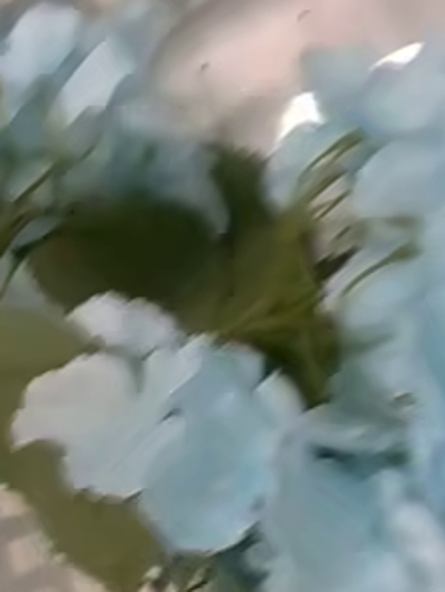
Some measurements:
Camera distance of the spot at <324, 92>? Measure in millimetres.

255

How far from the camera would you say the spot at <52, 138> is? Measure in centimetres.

26.6

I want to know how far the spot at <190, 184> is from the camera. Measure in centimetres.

30.6

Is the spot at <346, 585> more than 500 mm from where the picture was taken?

no

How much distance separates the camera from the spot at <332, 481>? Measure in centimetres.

20.9

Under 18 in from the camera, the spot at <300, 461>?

yes

